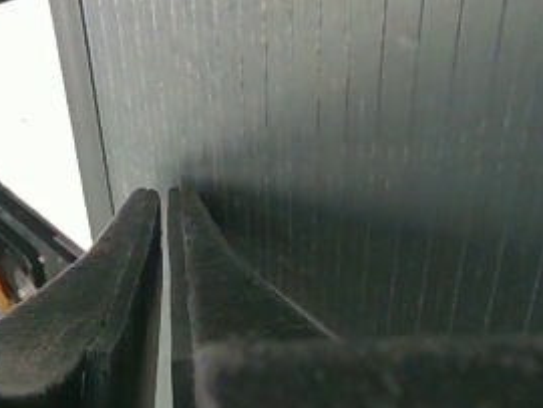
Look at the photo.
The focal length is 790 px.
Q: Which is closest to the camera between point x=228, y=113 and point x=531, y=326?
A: point x=531, y=326
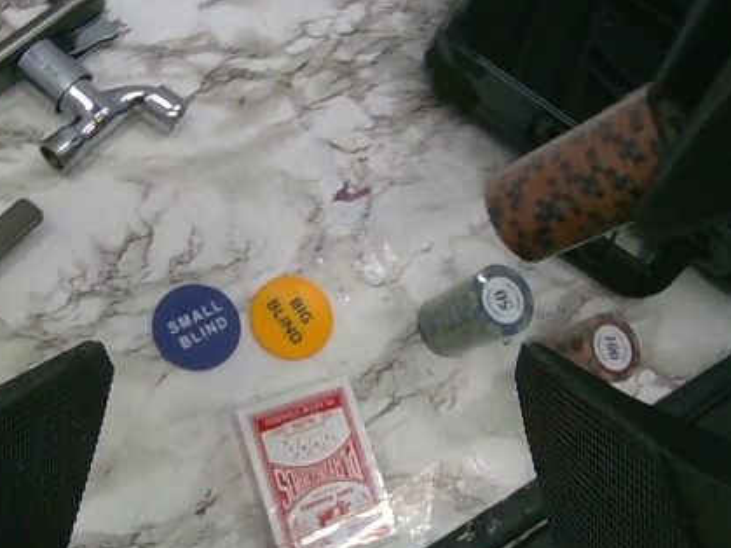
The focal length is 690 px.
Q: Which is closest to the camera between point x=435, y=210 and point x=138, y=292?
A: point x=138, y=292
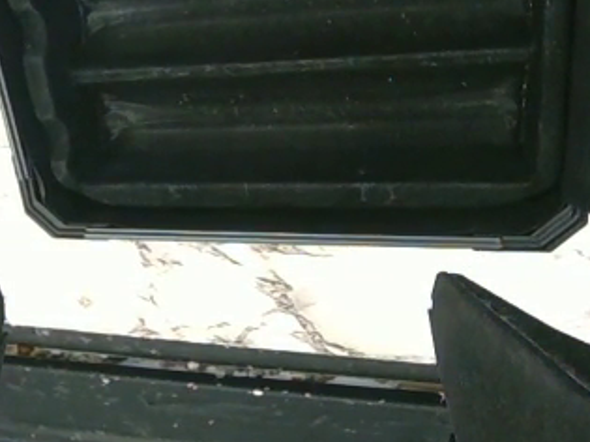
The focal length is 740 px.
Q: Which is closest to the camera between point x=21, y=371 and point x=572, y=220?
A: point x=572, y=220
